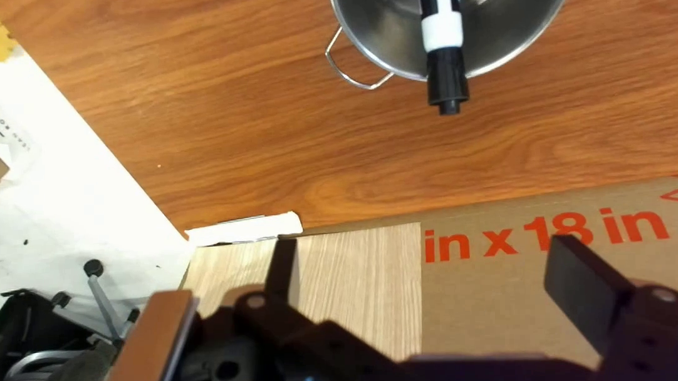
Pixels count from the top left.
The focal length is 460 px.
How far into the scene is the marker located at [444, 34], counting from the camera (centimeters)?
18.3 centimeters
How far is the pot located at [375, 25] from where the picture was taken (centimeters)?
22.9 centimeters
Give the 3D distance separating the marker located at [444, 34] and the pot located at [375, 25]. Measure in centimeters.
5.5 centimeters
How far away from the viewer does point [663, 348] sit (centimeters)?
8.6 centimeters
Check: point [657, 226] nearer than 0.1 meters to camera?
no
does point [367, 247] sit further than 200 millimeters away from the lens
yes
